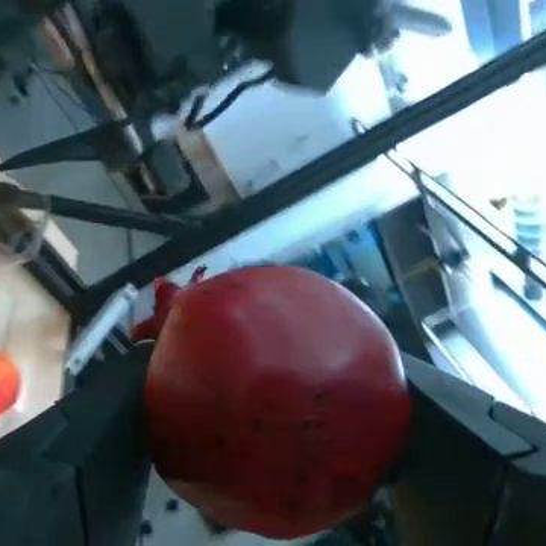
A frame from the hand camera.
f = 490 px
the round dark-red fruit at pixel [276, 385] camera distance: 8.2 cm
